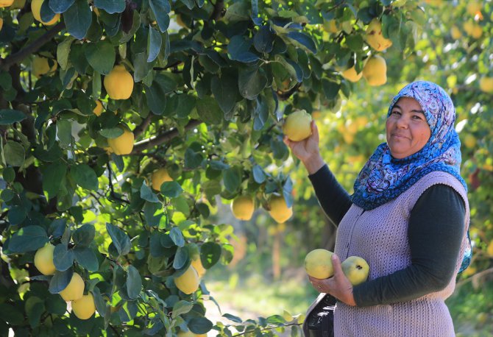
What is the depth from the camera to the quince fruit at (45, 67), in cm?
491.7
